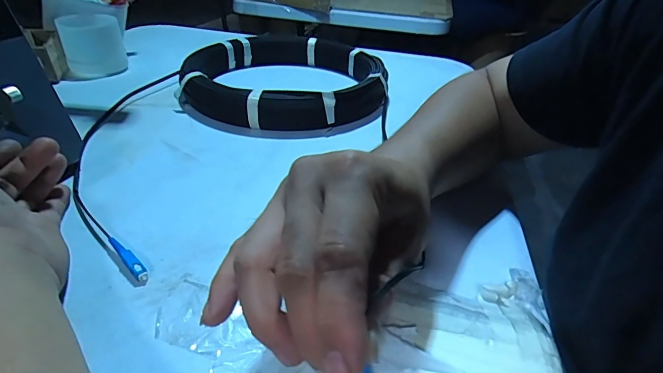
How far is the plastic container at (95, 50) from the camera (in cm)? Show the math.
Edge pixels: (61, 44), (124, 44)
True span ≈ 9.5 cm
Span in pixels = 124 - 61 = 63 px
Focal length ≈ 380 px
Depth = focal length * true span / span in pixels = 380 * 9.5 / 63 = 57.3 cm
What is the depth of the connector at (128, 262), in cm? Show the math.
Edge pixels: (110, 237), (146, 281)
True span ≈ 4.1 cm
Span in pixels = sqrt((146 - 110)^2 + (281 - 237)^2) = 57 px
Depth = focal length * true span / span in pixels = 380 * 4.1 / 57 = 27.3 cm
